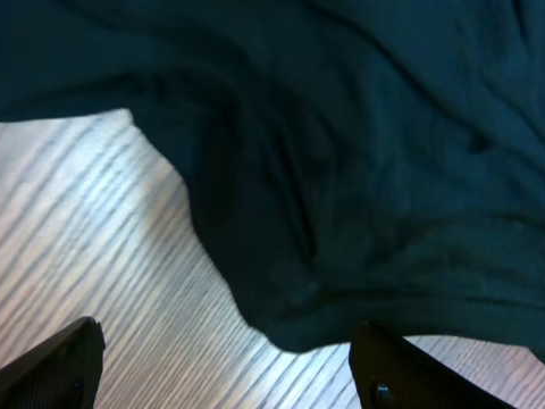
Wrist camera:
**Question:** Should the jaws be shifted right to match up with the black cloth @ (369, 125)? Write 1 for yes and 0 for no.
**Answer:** 1

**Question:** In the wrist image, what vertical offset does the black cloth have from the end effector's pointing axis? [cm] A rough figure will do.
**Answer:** 3 cm up

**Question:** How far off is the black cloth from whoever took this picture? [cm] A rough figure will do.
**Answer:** roughly 17 cm

